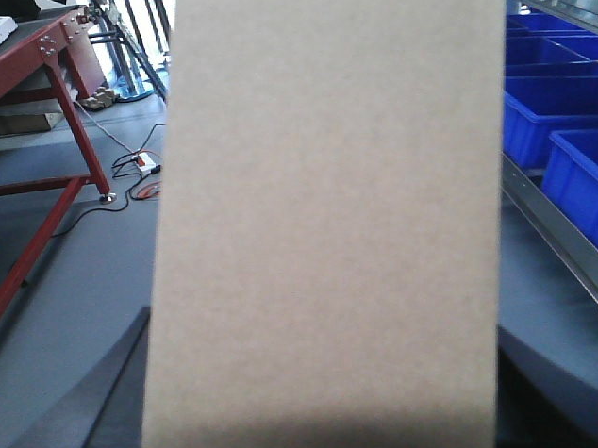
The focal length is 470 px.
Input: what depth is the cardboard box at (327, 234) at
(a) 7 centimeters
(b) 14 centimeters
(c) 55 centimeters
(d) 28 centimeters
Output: a
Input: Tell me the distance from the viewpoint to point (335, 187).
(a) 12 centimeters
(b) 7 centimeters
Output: b
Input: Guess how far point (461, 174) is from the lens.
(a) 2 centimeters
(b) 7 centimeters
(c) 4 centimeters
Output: b
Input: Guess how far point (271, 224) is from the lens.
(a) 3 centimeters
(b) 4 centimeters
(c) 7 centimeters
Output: c
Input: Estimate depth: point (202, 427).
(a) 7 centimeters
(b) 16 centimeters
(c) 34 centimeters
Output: a
